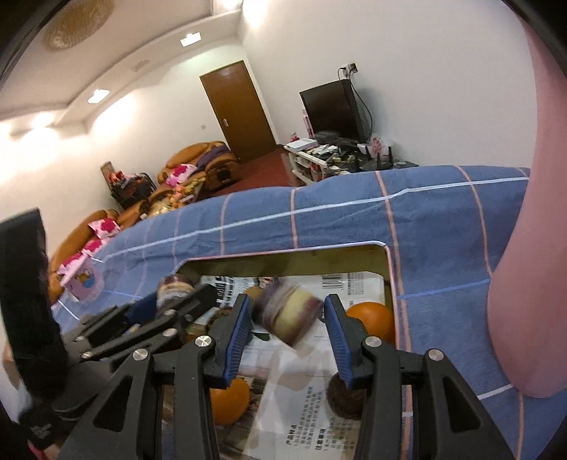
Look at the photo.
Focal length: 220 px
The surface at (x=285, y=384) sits 0.13 m from the camera.
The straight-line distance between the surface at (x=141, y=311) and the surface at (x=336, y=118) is 1.62 m.
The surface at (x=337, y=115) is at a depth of 1.32 m.
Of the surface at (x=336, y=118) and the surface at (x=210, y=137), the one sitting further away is the surface at (x=210, y=137).
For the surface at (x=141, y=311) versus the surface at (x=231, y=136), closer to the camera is the surface at (x=141, y=311).
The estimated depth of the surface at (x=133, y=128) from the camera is 3.02 m.
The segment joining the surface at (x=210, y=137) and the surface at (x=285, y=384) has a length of 4.34 m.
